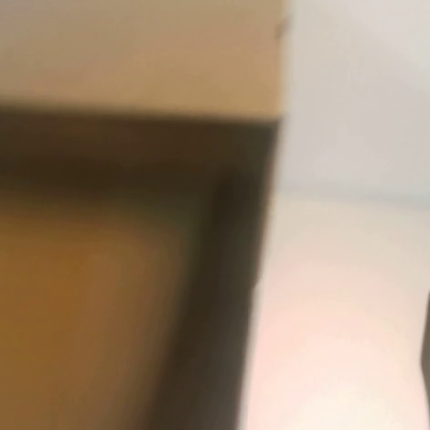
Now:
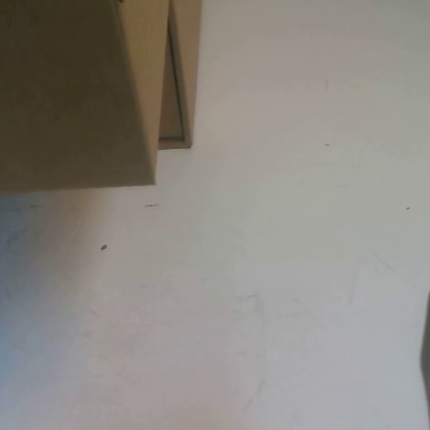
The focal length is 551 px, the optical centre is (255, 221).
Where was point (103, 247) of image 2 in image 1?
out of view
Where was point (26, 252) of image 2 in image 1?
out of view
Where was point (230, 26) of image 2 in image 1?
[291, 238]
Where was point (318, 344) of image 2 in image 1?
out of view
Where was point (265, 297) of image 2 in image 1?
out of view
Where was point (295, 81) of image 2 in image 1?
[339, 323]
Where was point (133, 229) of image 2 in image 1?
out of view
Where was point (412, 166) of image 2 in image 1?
out of view
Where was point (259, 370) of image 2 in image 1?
out of view
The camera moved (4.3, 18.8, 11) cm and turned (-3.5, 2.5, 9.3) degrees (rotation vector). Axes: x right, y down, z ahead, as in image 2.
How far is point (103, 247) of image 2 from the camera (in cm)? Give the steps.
Match in image 1: out of view, so can't triangulate
Depth ≈ 34.3 cm
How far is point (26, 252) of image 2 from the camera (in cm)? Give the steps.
Match in image 1: out of view, so can't triangulate
Depth ≈ 34.4 cm
